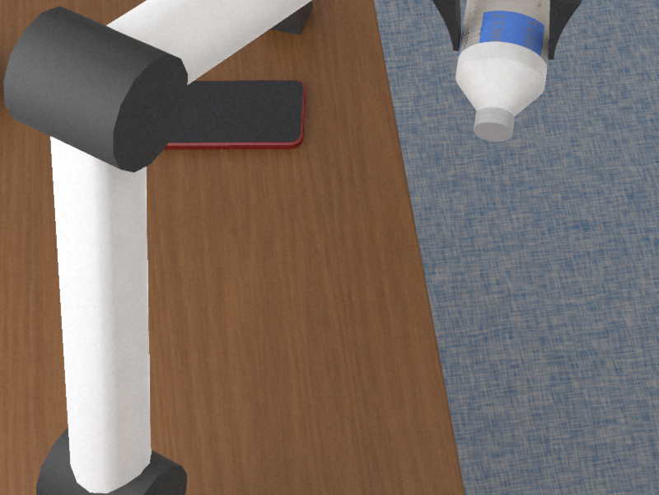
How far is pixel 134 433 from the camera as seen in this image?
1.102m

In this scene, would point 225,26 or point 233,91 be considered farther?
point 233,91

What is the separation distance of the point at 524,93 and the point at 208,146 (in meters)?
0.274

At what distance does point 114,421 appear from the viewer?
1086 mm

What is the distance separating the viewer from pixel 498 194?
8.148 ft

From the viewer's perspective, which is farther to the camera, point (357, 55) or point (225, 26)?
point (357, 55)

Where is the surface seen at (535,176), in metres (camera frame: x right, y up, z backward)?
(0.276, 0.094, -2.500)

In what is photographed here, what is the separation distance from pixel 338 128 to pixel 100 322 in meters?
0.556

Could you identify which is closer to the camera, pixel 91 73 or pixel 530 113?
pixel 91 73

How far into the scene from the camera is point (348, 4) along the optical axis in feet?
5.398

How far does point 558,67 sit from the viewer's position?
2.627m

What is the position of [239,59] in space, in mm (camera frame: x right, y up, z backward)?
(-78, 161, -1608)

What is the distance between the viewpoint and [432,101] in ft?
8.518

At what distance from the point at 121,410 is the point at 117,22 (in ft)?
0.792

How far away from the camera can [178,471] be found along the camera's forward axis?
1.151m

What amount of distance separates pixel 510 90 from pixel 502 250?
3.323 feet

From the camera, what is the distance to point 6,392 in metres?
1.398
